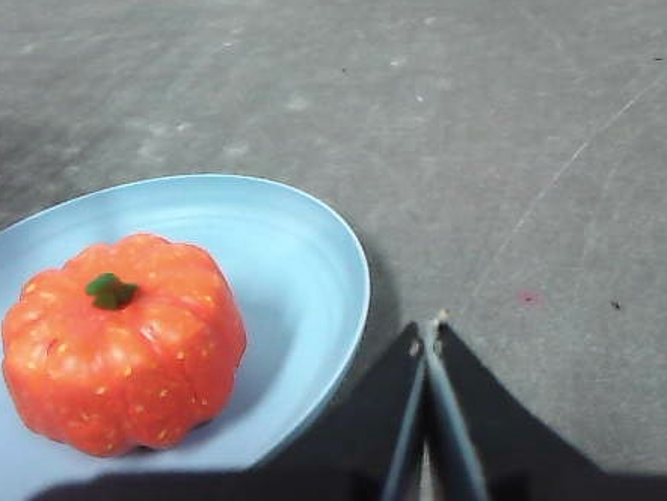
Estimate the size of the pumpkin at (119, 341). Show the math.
True size ≈ 7.9 cm
Edge pixels: (83, 250), (162, 446)
Size in pixels = √((162 − 83)² + (446 − 250)²) = 211 px
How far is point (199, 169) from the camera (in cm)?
40.6
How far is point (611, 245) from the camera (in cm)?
32.1
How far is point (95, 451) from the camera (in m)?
0.229
